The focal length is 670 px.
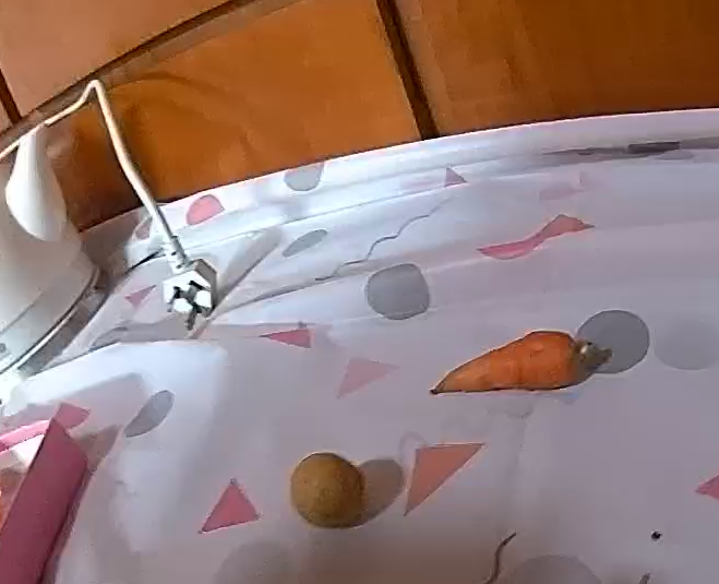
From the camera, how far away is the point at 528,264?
27.3 centimetres

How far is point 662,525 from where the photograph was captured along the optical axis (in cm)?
17.1

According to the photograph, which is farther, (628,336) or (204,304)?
(204,304)

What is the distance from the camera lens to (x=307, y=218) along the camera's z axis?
451mm

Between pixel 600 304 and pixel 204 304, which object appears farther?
pixel 204 304

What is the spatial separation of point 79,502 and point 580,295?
0.242m

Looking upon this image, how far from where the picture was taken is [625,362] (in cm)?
23.3

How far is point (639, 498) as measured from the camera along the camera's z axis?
0.596ft

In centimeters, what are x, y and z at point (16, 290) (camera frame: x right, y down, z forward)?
(-25.3, -1.4, 44.9)

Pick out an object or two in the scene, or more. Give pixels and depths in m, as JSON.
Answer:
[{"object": "round tan fruit", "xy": [326, 488], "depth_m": 0.210}, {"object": "carrot", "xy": [523, 362], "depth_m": 0.236}]

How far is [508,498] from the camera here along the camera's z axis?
0.664 ft

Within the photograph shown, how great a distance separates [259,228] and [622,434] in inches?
12.71

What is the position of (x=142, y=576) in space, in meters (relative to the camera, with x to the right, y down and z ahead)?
(-0.087, 0.100, 0.230)

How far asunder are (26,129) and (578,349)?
553 millimetres

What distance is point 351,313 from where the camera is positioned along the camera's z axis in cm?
31.5

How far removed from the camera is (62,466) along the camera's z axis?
0.964ft

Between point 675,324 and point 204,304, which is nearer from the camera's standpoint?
point 675,324

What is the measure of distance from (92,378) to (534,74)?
31.4 cm
